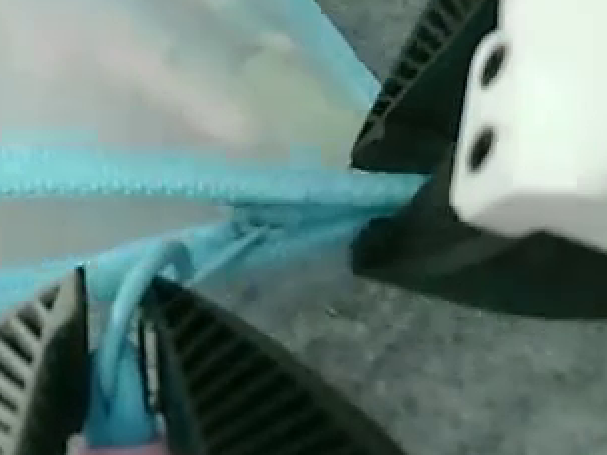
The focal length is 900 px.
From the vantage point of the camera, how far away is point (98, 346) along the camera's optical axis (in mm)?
129

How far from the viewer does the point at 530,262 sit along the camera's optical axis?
4.67 inches

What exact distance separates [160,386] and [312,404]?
0.081ft

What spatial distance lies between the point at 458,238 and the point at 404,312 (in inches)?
4.43

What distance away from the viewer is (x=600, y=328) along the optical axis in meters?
0.236

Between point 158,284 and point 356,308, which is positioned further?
point 356,308

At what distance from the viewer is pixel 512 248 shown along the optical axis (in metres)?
0.116

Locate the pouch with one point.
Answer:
[96,62]

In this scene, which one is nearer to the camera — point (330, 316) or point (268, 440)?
point (268, 440)

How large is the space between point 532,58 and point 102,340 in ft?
0.229

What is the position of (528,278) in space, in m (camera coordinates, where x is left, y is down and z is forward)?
(-0.029, 0.006, 0.123)

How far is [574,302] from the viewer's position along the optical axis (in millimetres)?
124

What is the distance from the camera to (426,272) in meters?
0.138

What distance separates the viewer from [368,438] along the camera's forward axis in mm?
97

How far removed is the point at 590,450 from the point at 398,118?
9.7 centimetres

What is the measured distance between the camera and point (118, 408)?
4.96 inches

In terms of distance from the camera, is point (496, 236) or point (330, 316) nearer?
point (496, 236)

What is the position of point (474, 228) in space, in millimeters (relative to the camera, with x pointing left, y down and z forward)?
(-22, 0, 120)
